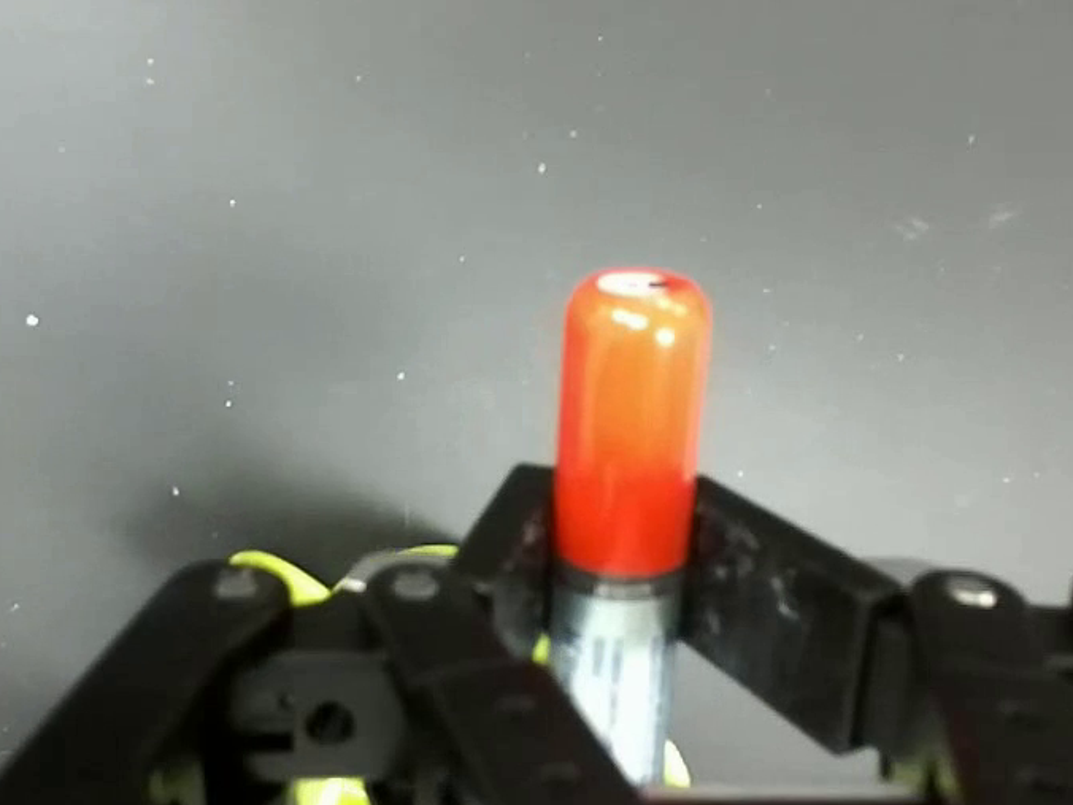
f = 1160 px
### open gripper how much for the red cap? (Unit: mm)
17 mm

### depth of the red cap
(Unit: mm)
139 mm

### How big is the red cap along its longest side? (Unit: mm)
38 mm

